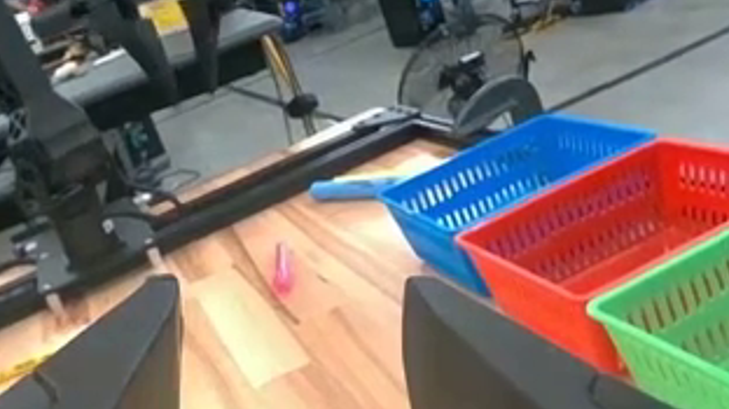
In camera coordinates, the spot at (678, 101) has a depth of 3127 millimetres.
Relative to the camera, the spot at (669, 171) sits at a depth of 499 millimetres.
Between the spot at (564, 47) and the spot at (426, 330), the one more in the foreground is the spot at (426, 330).
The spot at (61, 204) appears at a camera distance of 701 millimetres.
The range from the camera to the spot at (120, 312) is 87 millimetres.
